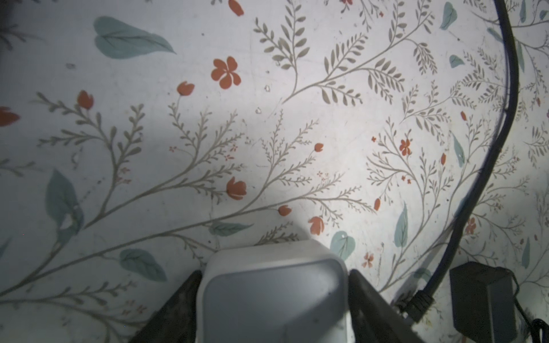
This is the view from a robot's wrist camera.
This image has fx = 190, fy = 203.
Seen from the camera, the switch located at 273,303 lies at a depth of 80mm.
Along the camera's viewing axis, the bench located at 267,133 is 114mm out.
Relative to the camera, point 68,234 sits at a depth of 82mm.
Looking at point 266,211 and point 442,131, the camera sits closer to point 266,211.
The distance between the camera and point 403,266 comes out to 149mm.
